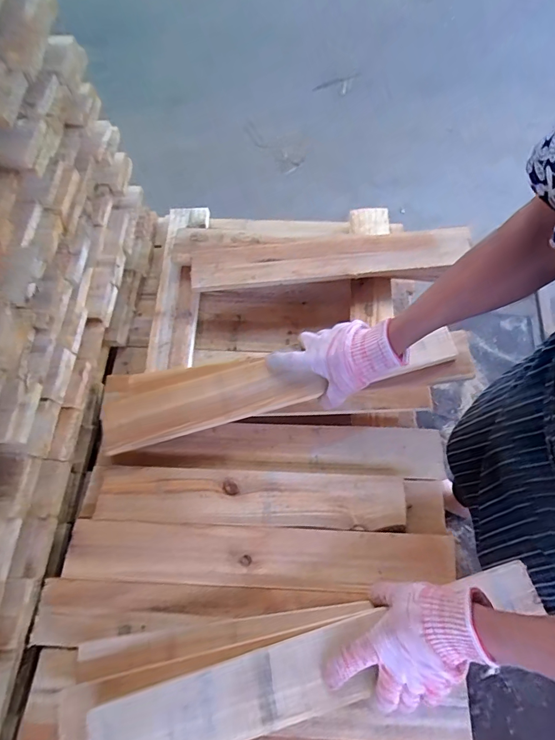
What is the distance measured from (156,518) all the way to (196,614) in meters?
0.129

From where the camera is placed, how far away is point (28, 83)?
0.481 m

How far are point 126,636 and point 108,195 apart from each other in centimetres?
63.3

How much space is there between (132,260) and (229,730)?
0.687 metres

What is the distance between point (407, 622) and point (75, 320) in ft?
1.829

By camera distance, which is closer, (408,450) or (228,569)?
(228,569)

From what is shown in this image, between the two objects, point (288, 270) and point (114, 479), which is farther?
point (288, 270)

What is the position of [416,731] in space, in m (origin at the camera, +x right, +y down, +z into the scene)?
(0.154, 0.399, 0.453)

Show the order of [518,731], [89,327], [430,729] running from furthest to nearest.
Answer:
[518,731]
[89,327]
[430,729]

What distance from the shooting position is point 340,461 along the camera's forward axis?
59.8cm

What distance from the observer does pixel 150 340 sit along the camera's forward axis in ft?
2.373

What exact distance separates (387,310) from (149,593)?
544 mm

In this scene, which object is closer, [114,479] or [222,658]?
[222,658]

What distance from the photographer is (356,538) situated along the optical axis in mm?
542

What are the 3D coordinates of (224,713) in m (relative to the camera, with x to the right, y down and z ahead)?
(-0.055, 0.359, 0.444)

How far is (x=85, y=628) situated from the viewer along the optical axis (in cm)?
52.3

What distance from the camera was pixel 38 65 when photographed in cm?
49.8

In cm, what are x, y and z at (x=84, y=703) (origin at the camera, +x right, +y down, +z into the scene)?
(-21.0, 36.4, 47.4)

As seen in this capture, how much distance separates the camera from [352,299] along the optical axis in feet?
2.419

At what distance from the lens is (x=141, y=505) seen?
582mm

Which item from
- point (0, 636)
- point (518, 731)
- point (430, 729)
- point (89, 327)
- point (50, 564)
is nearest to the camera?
point (430, 729)

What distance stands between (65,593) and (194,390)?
296 mm

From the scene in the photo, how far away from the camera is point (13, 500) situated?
1.681 feet
